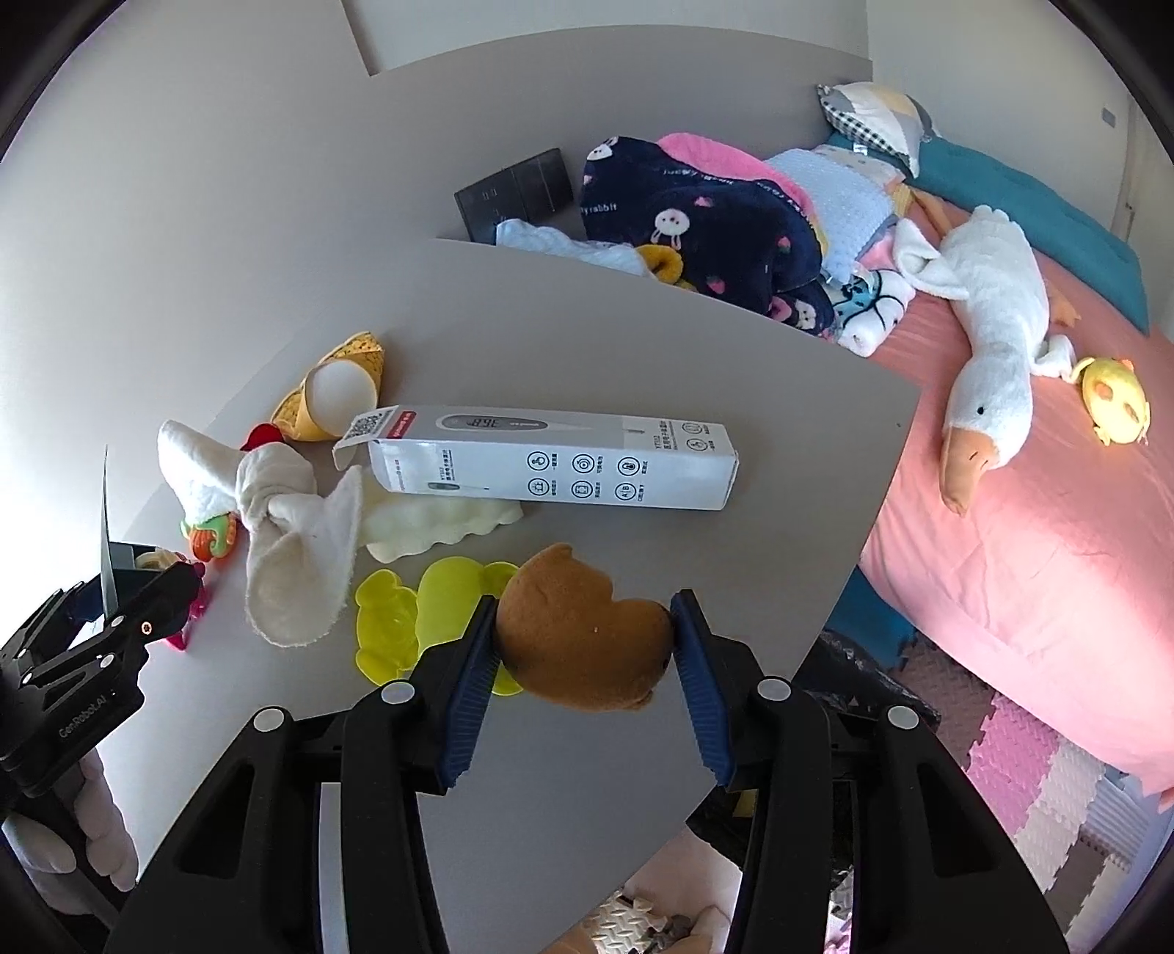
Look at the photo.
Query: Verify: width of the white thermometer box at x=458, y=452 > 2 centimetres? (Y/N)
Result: Y
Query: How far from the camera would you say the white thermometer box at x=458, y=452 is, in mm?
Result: 166
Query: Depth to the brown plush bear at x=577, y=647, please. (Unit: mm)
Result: 100
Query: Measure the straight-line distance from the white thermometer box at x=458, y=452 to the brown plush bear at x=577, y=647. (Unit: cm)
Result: 9.6
